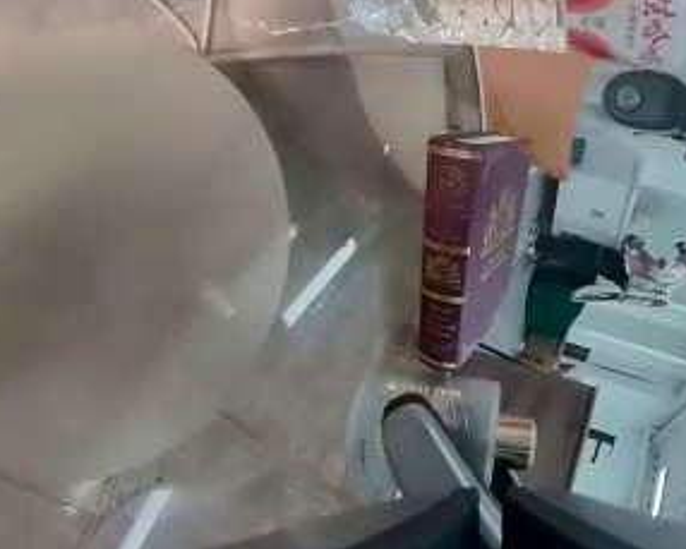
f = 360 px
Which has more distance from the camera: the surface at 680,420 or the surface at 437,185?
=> surface at 680,420
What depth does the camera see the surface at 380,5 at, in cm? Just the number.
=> 16.4
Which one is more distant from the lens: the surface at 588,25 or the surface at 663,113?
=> surface at 663,113
